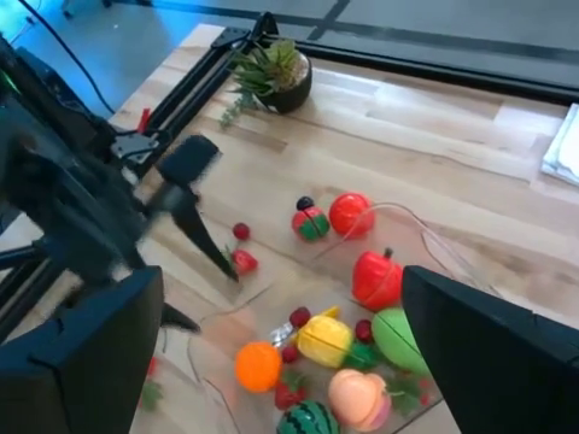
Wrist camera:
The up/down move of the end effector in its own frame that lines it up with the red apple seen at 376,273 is 0.142 meters down.
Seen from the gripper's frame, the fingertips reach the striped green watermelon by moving 0.037 meters to the right, 0.240 meters down and 0.173 meters forward.
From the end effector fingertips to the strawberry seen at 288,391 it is 0.328 meters.
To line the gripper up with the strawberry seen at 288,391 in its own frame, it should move 0.022 meters to the right and 0.249 meters down.
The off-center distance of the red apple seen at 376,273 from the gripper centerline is 0.114 meters to the right.
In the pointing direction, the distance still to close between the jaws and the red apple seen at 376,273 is 0.266 meters.
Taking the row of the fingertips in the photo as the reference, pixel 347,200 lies above it.
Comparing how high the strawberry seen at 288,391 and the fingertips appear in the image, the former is lower.
